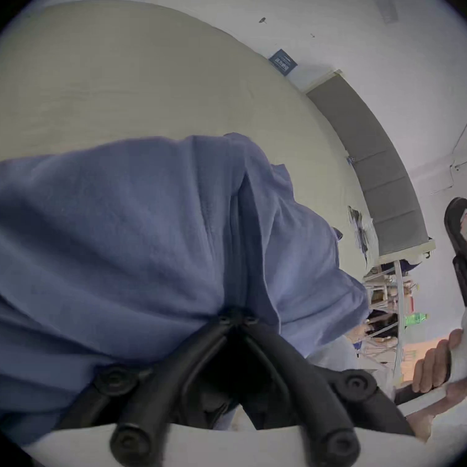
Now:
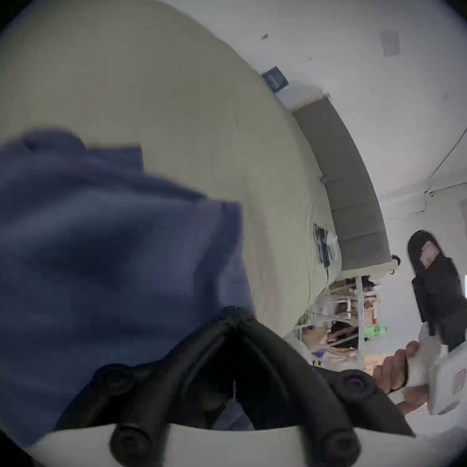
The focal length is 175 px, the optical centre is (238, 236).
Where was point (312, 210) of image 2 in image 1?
[344, 193]
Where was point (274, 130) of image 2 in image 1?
[292, 111]
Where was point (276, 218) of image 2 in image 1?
[309, 203]
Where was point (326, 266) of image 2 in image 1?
[364, 251]
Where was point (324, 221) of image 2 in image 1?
[357, 203]
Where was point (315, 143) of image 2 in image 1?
[336, 122]
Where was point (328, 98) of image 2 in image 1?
[340, 75]
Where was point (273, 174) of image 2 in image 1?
[299, 156]
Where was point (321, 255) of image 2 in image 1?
[358, 240]
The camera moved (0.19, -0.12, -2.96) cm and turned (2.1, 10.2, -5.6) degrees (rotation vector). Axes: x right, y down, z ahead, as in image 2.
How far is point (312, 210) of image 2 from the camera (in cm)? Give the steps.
In image 1: (344, 193)
Lens distortion: too large to triangulate
Depth by eye: about 57.6 cm
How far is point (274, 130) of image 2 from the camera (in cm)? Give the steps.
In image 1: (292, 111)
Lens distortion: too large to triangulate
Depth by eye: about 45.7 cm
